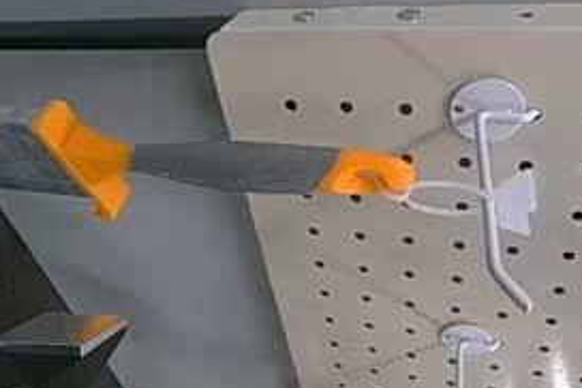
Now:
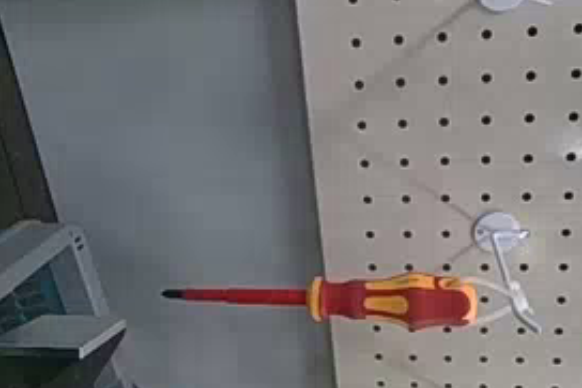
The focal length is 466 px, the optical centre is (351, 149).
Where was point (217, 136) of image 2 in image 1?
[164, 200]
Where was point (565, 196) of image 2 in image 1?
[547, 321]
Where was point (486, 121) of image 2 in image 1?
[459, 246]
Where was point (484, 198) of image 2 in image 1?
[454, 310]
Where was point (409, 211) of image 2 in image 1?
[370, 308]
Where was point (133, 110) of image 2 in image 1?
hidden
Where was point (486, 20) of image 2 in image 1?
[465, 147]
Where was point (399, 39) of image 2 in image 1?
hidden
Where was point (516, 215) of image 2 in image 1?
[490, 329]
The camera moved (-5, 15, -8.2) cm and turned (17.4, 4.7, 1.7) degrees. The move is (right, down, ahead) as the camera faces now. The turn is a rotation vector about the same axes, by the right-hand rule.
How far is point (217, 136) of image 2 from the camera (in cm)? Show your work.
Same point in image 1: (164, 200)
Lens distortion: small
Corrected for the turn = (164, 200) rotated by (-17.4, -4.7, -1.7) degrees = (103, 366)
Parallax in y = 366 - 136 = 230 px
Pixels from centre = 366 - 149 = 217 px
Depth = (focal length * move down - pixels from centre * move ahead) / parallax = (466 * 15 - 217 * (-8.2)) / 230 = (6990 - (-1779.4)) / 230 = 8769.4 / 230 = 38.1 cm
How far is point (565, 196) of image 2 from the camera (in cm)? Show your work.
Same point in image 1: (547, 321)
Lens distortion: small
Corrected for the turn = (547, 321) rotated by (-17.4, -4.7, -1.7) degrees = (541, 492)
Parallax in y = 492 - 196 = 296 px
Pixels from centre = 492 - 149 = 343 px
Depth = (focal length * move down - pixels from centre * move ahead) / parallax = (466 * 15 - 343 * (-8.2)) / 296 = (6990 - (-2812.6)) / 296 = 9802.6 / 296 = 33.1 cm
